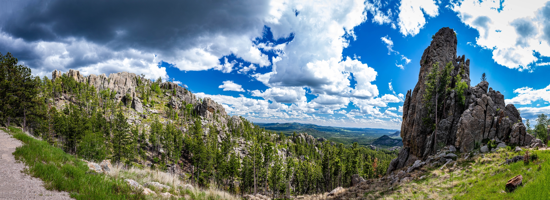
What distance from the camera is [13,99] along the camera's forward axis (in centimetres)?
2772

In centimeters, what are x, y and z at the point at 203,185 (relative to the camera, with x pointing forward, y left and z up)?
(4216, 1679, -2012)

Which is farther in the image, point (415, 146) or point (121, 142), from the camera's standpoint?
point (121, 142)

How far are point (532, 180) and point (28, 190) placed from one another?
21.9 meters

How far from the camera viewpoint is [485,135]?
18.8 meters

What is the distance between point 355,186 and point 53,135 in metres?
77.9

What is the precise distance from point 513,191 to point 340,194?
1225 centimetres

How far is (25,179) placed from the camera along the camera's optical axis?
21.4 feet

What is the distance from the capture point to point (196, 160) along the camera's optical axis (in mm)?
48750

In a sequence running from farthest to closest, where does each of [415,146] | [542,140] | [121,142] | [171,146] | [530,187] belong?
1. [171,146]
2. [121,142]
3. [415,146]
4. [542,140]
5. [530,187]

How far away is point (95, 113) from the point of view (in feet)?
256

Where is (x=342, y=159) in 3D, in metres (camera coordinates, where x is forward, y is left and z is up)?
(61.25, -23.11, -20.37)

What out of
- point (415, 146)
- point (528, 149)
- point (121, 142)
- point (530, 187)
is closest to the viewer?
point (530, 187)

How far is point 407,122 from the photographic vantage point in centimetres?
3064

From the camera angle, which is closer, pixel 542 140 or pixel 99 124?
pixel 542 140

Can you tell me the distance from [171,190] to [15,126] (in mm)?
46662

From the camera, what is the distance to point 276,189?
52844 millimetres

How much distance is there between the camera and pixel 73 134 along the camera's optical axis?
1753 inches

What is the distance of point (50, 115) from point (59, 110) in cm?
3286

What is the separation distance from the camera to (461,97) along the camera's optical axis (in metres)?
24.0

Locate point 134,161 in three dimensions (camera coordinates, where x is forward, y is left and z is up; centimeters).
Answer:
(5325, 4178, -1829)

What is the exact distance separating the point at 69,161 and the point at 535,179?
24.9m

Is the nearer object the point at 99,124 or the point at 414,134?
the point at 414,134
